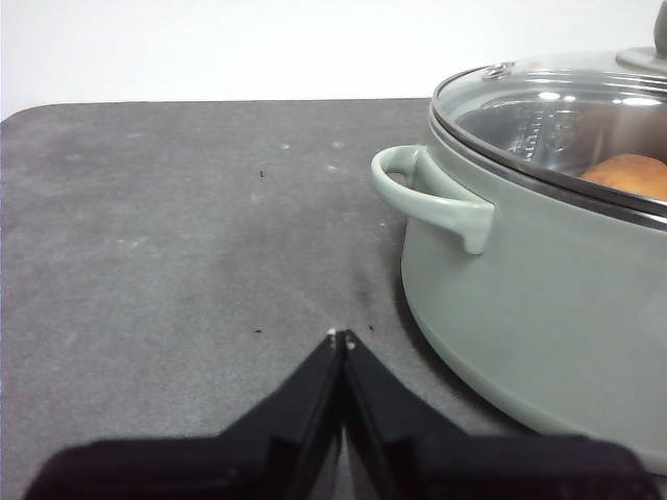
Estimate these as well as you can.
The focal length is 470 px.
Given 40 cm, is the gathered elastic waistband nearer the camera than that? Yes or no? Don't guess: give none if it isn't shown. none
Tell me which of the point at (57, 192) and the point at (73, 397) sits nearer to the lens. the point at (73, 397)
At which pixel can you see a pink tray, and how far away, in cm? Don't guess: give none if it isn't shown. none
